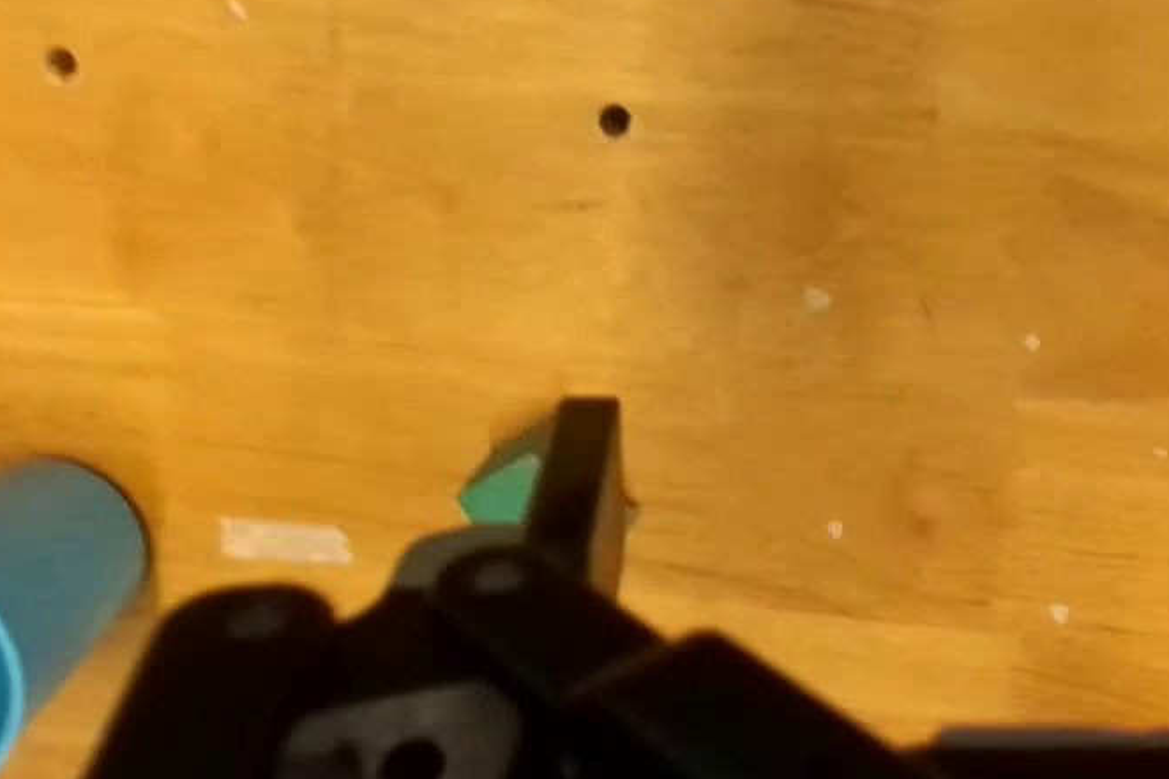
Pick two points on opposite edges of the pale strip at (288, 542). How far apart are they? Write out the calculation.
True size ≈ 4.1 cm
Endpoints: (218, 537), (348, 547)
Size in the image = √((348 − 218)² + (547 − 537)²) = 130 px
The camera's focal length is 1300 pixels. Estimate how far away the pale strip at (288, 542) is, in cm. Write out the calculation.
Distance = focal length × true size ÷ size in the image = 1300 × 4.1 ÷ 130 = 41.0 cm
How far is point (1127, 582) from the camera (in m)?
0.38
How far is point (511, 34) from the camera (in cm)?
35.8
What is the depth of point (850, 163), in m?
0.36
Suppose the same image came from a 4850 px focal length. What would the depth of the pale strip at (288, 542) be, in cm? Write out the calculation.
Distance = focal length × true size ÷ size in the image = 4850 × 4.1 ÷ 130 = 153.0 cm
